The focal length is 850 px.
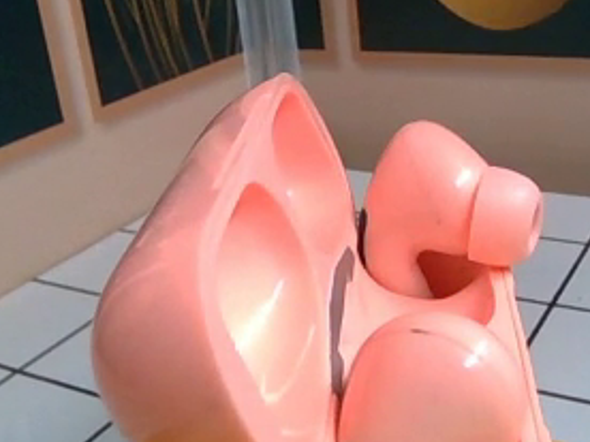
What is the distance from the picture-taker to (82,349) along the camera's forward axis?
59.6 cm

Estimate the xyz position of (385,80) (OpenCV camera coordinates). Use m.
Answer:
(0.095, -0.147, 0.872)

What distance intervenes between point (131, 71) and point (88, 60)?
5.0cm

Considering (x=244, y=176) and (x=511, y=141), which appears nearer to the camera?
(x=244, y=176)

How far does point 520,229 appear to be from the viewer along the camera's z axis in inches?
3.65

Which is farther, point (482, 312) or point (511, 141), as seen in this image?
point (511, 141)

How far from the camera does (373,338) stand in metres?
0.070

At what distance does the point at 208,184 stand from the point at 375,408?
23 mm

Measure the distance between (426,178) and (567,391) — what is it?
42.3 centimetres

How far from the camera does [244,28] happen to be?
90.1 centimetres

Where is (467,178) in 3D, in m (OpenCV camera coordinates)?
(0.020, -0.005, 0.095)

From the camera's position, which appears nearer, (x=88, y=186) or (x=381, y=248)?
(x=381, y=248)

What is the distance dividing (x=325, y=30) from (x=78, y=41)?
27.6 centimetres

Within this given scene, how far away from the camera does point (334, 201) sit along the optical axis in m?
0.097

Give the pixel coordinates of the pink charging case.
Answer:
(223, 312)

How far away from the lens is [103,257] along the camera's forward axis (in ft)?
2.410

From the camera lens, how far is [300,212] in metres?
0.090

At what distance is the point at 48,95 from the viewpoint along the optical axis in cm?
70.0
